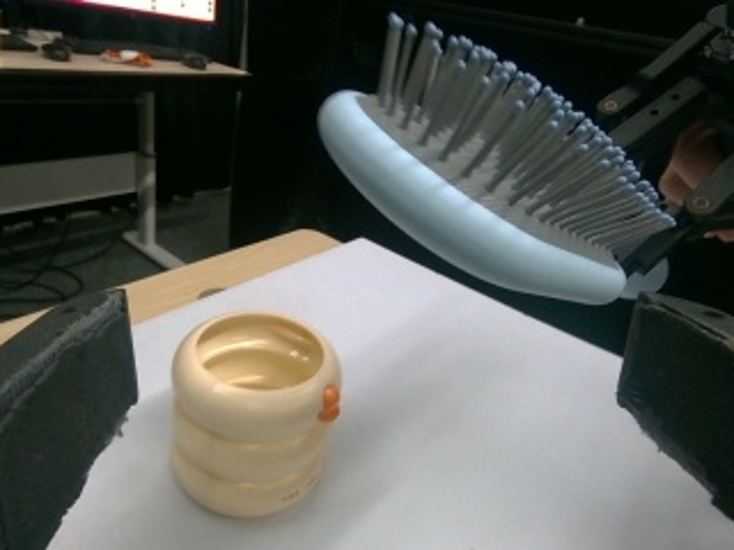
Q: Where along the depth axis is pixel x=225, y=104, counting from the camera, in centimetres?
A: It's about 219.2 cm away.
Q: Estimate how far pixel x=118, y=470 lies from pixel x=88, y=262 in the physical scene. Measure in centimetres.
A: That's roughly 163.6 cm.
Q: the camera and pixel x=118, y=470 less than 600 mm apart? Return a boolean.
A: True
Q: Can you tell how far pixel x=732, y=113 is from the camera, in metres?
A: The depth is 0.208 m.
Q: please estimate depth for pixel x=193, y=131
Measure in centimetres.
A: 211.6 cm or so.
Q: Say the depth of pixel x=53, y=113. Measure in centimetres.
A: Estimated at 143.6 cm.
